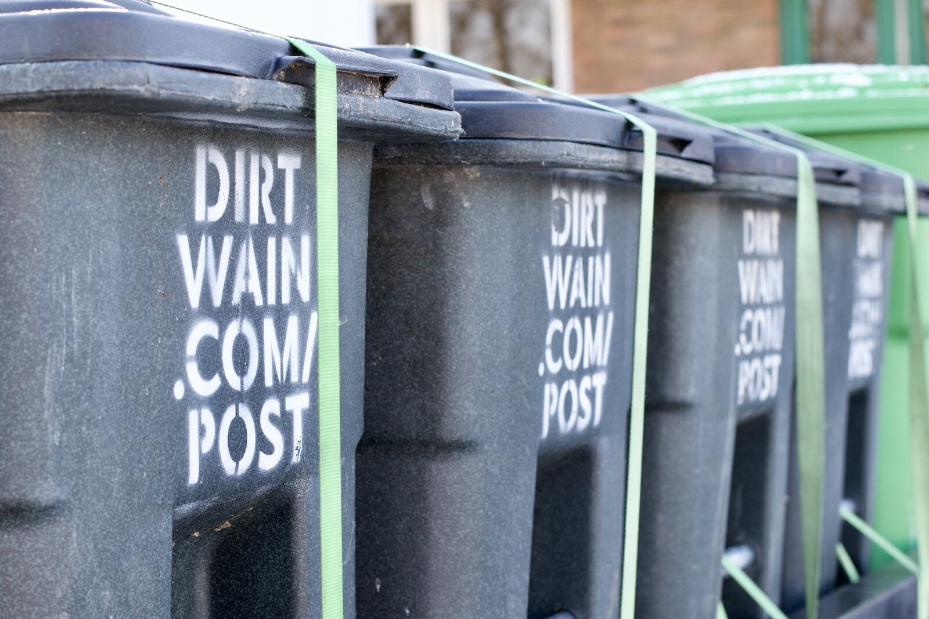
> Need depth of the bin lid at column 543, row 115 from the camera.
approx. 287 centimeters
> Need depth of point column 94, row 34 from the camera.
approx. 229 centimeters
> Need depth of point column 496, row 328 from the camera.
approx. 289 centimeters
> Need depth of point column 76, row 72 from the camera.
approx. 228 centimeters
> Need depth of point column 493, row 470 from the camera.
approx. 291 centimeters
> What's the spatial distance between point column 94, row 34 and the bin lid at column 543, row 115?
approx. 80 centimeters
